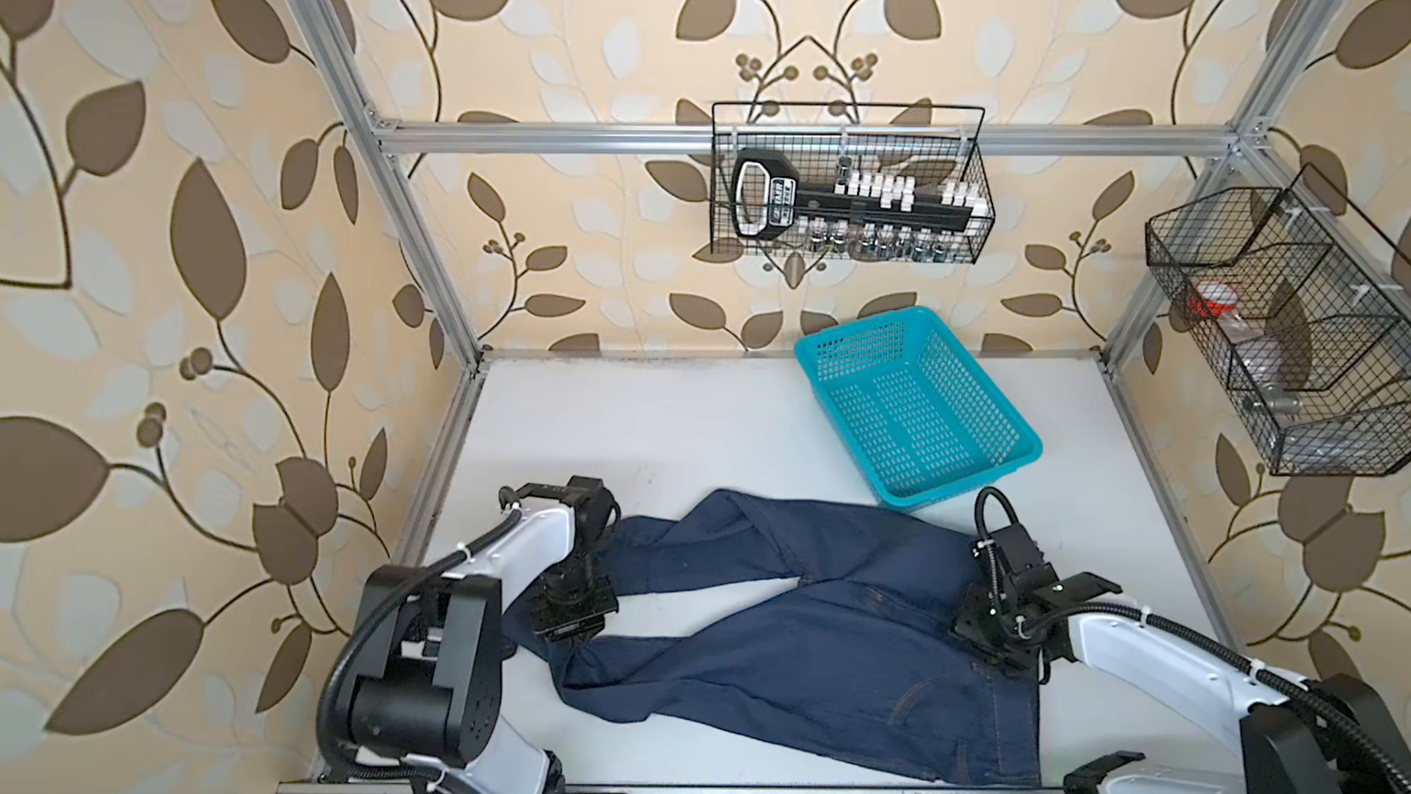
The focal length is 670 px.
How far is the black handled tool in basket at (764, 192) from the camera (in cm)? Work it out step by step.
Real span ≈ 11.7 cm
Edges: (764, 146), (764, 239)
Apparent span = 239 - 146 = 93 px
Distance = focal length · real span / apparent span = 670 · 11.7 / 93 = 84.3 cm
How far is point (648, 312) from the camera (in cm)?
120.0
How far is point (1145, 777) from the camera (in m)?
0.61
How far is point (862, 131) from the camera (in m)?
0.92
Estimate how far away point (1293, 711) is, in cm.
46.0
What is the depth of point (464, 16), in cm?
83.8
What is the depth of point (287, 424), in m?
0.80
